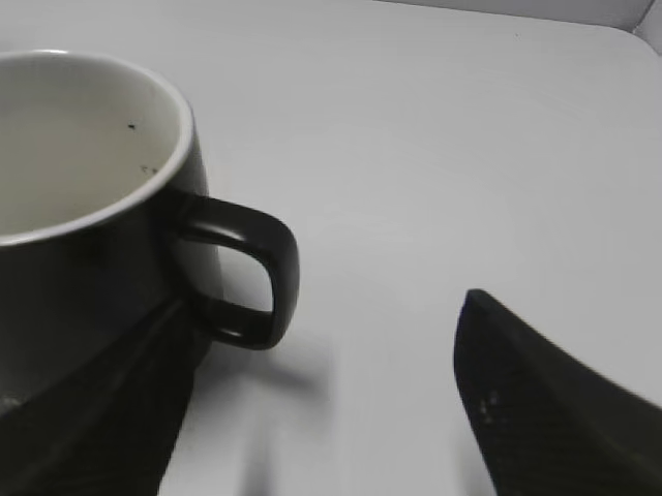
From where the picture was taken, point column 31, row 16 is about 0.33 meters away.
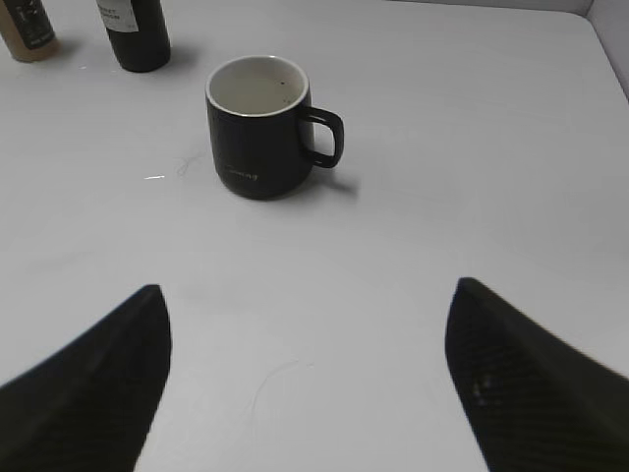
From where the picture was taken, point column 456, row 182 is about 0.43 meters away.
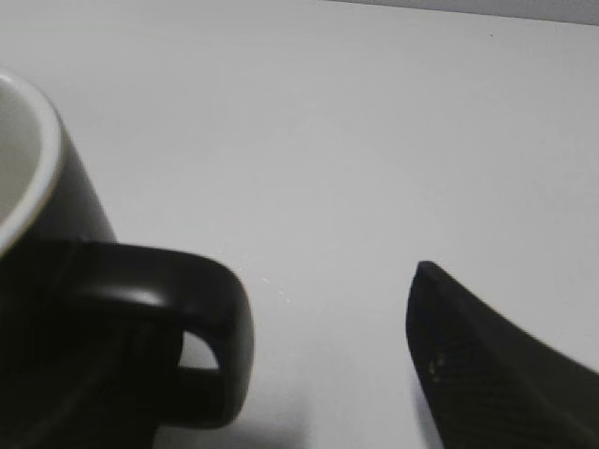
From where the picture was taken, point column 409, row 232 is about 0.19 meters away.
